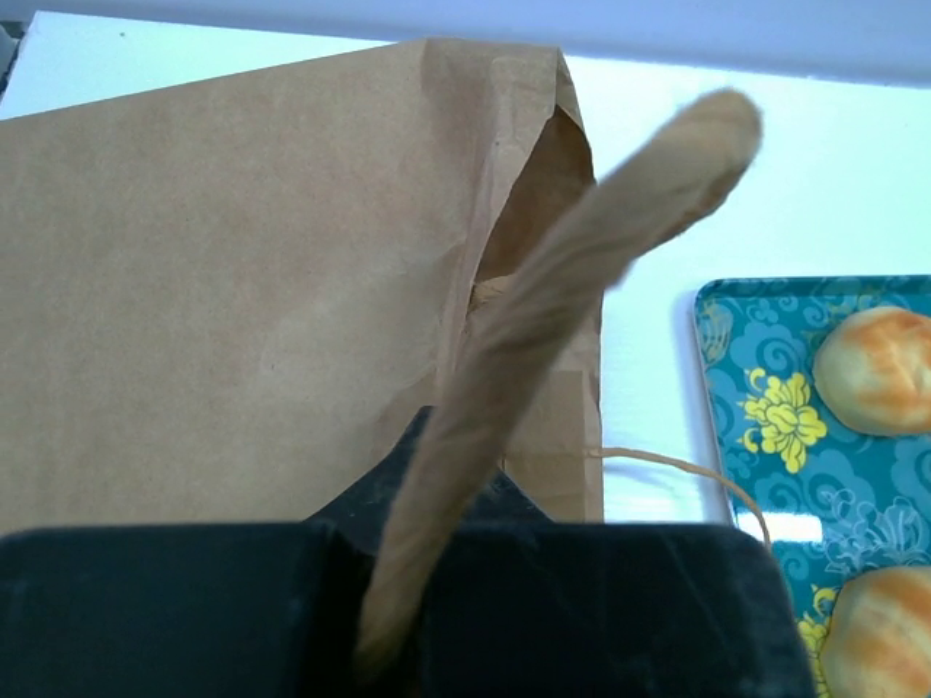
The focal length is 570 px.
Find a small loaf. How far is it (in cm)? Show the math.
Location: (870, 370)
Edge pixels: (872, 309), (872, 434)
Size in pixels = 434 − 309 = 125 px
Physical size ≈ 7.3 cm
Depth = focal length × physical size / size in pixels = 570 × 7.3 / 125 = 33.3 cm
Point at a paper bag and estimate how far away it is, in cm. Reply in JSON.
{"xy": [248, 255], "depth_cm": 25.7}
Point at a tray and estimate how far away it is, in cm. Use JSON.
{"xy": [841, 495], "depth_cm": 32.7}
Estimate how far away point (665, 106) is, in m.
0.417
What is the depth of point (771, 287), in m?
0.362
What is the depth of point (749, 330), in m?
0.358
